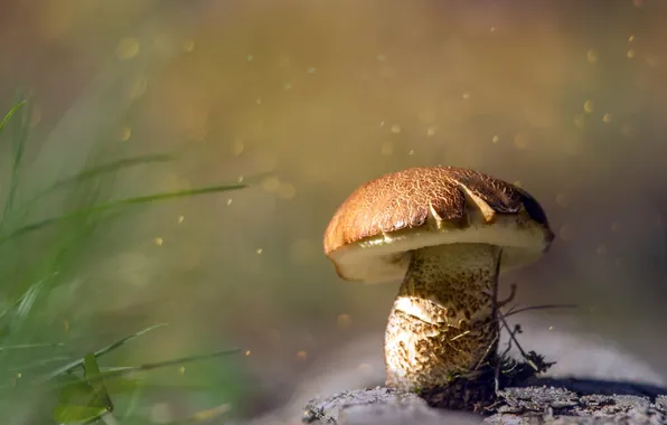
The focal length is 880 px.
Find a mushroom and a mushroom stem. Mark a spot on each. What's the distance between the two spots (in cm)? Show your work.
Mushroom: at (438, 263), depth ≈ 32.8 cm
Mushroom stem: at (442, 317), depth ≈ 32.2 cm
Offset in the image plane ≈ 1.9 cm
Depth offset = 32.8 - 32.2 = 0.6 cm
Total distance = sqrt(offset in the image plane^2 + depth offset^2) = sqrt(1.9^2 + 0.6^2) = 2.0 cm
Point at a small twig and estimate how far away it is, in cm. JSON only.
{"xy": [496, 312], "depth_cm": 33.1}
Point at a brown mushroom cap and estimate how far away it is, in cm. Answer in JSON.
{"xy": [432, 220], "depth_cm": 29.5}
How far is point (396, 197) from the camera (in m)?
0.304
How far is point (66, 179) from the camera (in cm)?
22.7
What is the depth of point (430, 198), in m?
0.297
